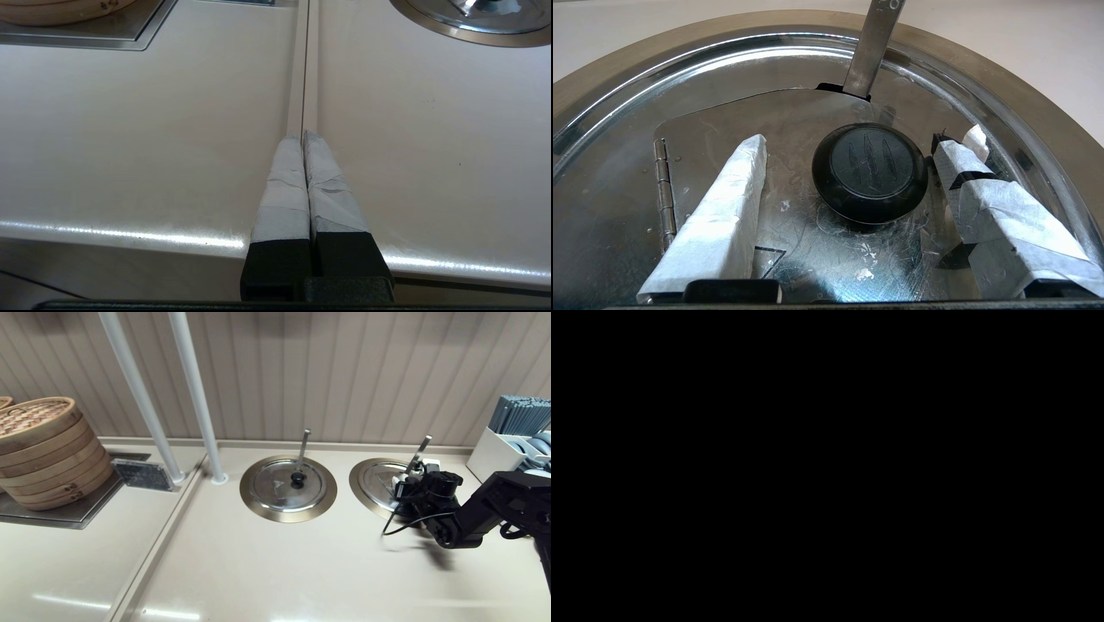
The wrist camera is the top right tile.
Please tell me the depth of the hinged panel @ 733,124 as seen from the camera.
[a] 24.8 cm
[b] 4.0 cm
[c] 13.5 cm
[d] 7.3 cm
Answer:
c
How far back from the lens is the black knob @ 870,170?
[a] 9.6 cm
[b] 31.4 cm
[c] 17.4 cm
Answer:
a
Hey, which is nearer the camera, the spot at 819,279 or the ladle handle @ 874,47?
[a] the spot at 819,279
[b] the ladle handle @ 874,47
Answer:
a
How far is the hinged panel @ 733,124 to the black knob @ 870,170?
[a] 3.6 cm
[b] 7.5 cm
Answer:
b
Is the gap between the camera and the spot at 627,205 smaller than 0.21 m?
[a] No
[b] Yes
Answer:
b
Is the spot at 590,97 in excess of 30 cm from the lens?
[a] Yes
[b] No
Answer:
b
